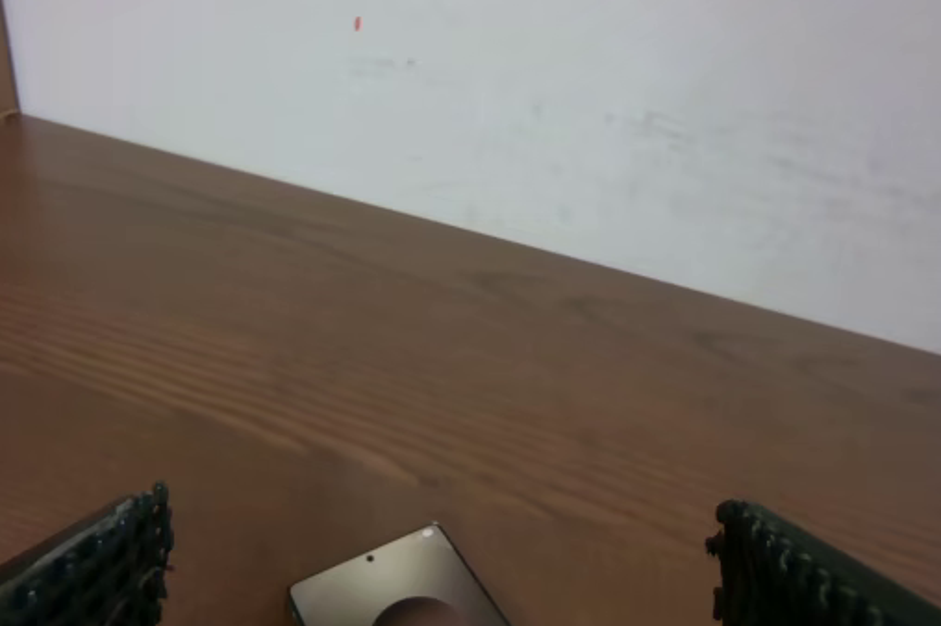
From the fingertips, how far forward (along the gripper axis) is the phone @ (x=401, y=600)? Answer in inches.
4.1 in
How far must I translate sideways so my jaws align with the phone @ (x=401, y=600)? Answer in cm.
left by 2.3 cm
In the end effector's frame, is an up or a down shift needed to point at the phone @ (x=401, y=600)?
down
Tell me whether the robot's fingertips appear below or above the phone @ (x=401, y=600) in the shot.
above
